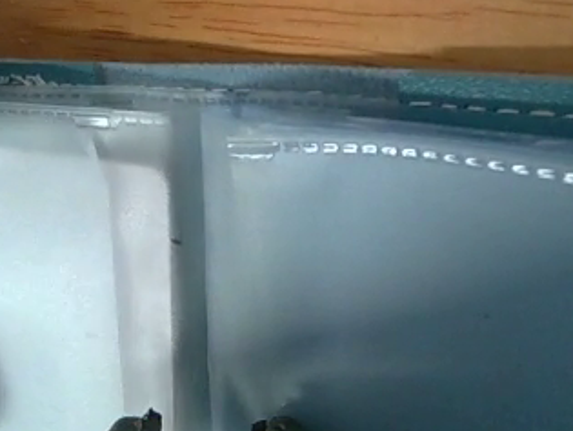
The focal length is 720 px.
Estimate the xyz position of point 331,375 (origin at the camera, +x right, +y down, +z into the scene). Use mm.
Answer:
(5, 19, 86)

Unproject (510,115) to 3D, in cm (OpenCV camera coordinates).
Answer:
(2.1, -1.0, 7.0)

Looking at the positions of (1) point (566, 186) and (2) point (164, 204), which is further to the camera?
(2) point (164, 204)

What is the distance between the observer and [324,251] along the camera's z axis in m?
0.082

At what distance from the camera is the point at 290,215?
83 millimetres

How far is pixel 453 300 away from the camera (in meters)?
0.075

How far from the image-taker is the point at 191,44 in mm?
94

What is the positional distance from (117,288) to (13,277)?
0.018 metres

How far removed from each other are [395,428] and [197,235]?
0.108 feet

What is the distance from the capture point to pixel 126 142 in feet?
0.297

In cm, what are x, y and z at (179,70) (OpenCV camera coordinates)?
(-1.4, -1.8, 8.9)

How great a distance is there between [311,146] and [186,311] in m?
0.030

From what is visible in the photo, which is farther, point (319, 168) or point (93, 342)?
point (93, 342)

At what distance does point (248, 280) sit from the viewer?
89mm

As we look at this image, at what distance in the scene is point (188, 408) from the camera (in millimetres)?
99

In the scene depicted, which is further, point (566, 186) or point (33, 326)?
point (33, 326)

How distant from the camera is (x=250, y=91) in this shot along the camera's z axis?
0.086m

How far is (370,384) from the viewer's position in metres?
0.084

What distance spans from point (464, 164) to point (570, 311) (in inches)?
0.66
